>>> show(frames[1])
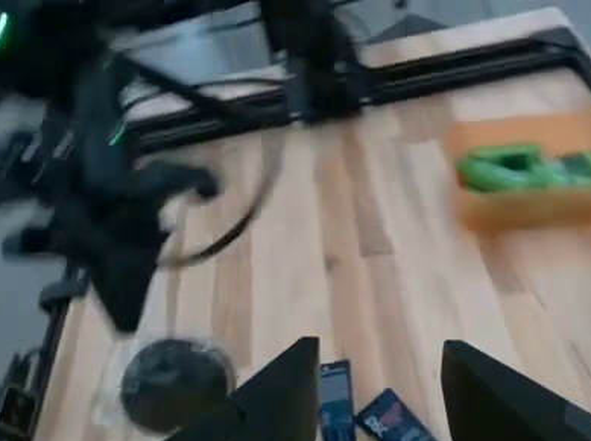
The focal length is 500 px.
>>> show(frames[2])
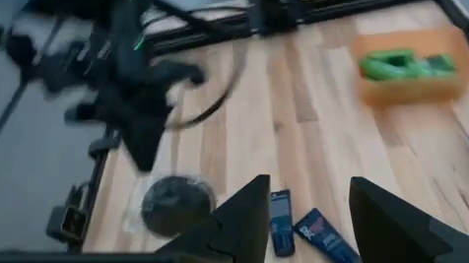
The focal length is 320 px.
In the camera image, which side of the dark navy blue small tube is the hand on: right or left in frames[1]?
left

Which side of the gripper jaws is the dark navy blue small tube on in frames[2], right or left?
right

